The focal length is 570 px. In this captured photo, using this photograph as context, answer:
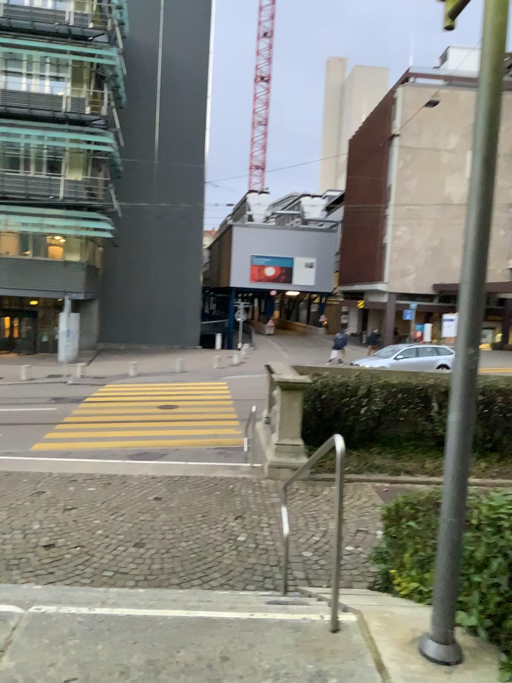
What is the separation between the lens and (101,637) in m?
2.66

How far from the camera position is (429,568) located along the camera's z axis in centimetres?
379

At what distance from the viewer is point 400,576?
386 cm

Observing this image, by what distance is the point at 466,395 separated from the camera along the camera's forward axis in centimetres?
259

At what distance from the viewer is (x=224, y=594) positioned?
321 cm

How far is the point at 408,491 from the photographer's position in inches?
178

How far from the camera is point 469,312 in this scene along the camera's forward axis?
8.38ft

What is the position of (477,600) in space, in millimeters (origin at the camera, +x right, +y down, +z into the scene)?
(1179, 1411, 3008)

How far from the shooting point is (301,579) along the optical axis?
4723 mm

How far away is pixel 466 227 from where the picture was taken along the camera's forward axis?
2553 millimetres

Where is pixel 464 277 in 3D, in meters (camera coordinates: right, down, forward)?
(0.94, -0.25, 2.56)

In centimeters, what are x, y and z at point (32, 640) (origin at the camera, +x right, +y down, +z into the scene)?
(-102, 141, 261)

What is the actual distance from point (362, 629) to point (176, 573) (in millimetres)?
1904

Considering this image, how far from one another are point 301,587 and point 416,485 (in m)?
1.25
